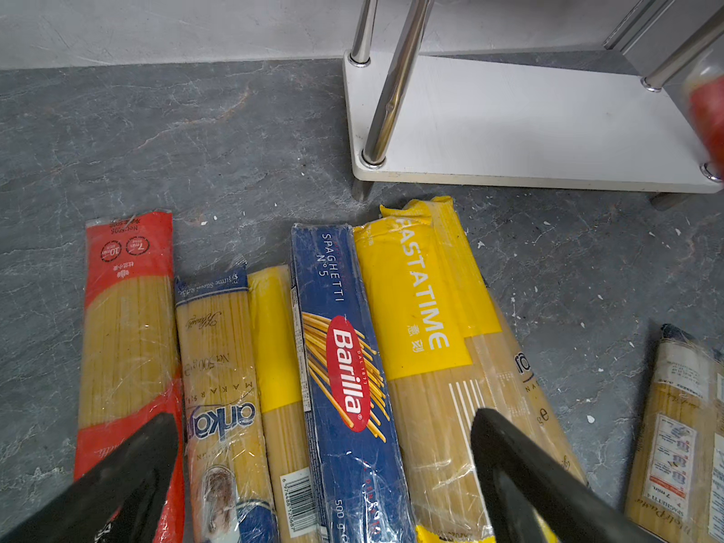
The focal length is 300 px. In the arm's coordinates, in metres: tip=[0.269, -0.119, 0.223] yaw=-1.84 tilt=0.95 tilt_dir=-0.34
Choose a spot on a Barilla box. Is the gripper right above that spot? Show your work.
Barilla box: pixel (358, 476)
Spot straight below the gripper: (303, 431)
Error right in the image ≈ 0.038 m
Error up in the image ≈ -0.027 m
Image right, in the arm's axes = (cos(yaw), sin(yaw)) = (cos(-1.84), sin(-1.84)) = (-0.266, -0.964)
Image up, in the arm's axes = (-sin(yaw), cos(yaw)) = (0.964, -0.266)
Move = error right × image right + error up × image up = 0.038 × (-0.266, -0.964) + (-0.027) × (0.964, -0.266) = (-0.036, -0.029) m
Goal = tip + move = (0.269, -0.119) + (-0.036, -0.029) = (0.233, -0.148) m
Distance to move = √((-0.036)² + (-0.029)²) = 0.046 m
Lined up (within 0.02 m)? 0.046 ≥ 0.02, so no
